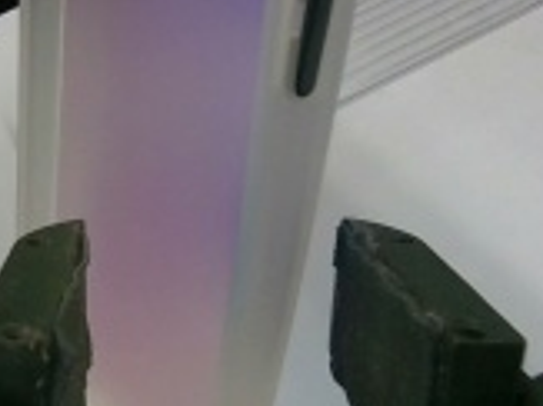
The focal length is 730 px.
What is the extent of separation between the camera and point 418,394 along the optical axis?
7.8cm

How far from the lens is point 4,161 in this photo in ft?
1.165

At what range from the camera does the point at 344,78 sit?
354 mm

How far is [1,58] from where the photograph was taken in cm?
43.4

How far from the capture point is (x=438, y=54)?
0.356m

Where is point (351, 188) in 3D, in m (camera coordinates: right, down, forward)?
(0.031, -0.006, 0.302)

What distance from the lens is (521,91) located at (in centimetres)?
32.7

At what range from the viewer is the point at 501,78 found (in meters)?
0.336

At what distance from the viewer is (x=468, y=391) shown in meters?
0.075

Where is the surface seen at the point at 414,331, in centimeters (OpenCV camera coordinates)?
(1.5, 1.4, 7.9)

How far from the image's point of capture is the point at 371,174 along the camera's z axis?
30.5 centimetres

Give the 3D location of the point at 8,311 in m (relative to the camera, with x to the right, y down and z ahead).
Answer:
(-0.028, 0.011, 0.072)
